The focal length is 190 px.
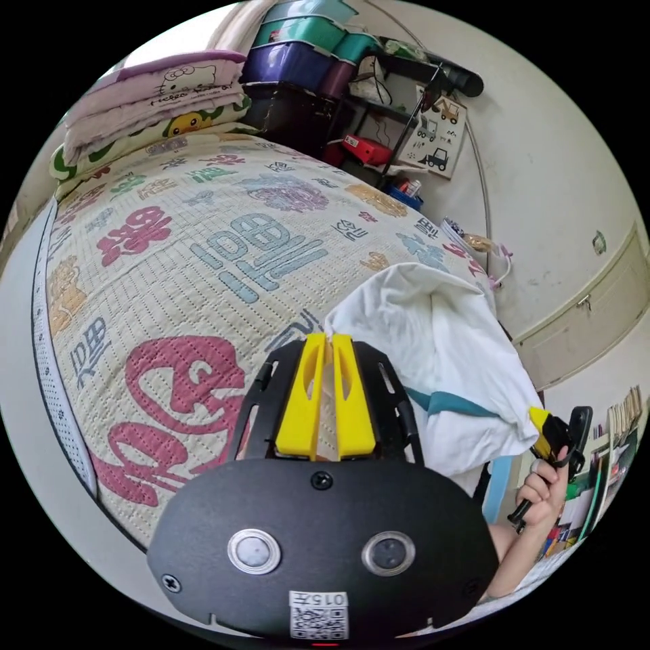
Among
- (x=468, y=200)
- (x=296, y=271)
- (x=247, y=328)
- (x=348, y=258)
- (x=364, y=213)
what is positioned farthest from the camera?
(x=468, y=200)

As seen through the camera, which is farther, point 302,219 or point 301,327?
point 302,219

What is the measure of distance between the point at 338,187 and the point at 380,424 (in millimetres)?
699

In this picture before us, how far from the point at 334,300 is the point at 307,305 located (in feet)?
0.144

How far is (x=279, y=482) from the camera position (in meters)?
0.045

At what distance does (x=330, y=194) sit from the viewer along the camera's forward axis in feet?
1.564

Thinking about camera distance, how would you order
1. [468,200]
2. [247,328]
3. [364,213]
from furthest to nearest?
[468,200], [364,213], [247,328]

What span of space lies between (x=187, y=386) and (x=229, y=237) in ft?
0.797

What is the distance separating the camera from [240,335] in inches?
8.43

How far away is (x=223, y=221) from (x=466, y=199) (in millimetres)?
2049

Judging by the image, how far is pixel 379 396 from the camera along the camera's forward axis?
0.079 metres

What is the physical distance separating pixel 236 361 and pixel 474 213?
7.107ft

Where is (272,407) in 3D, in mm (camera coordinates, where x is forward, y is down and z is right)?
(73, 32, -22)

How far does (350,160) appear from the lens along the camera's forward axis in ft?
3.971

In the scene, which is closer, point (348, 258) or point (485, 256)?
point (348, 258)

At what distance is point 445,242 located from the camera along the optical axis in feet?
1.985

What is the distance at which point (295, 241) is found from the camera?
1.058 feet

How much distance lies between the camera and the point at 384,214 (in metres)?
0.532

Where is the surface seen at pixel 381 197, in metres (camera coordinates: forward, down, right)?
(0.609, -0.517, 0.212)

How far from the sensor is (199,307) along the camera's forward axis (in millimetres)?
209

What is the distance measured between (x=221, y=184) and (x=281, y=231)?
0.838ft

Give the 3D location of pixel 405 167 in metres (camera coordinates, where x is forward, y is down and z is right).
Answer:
(1.164, -1.386, 0.671)

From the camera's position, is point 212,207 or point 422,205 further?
point 422,205
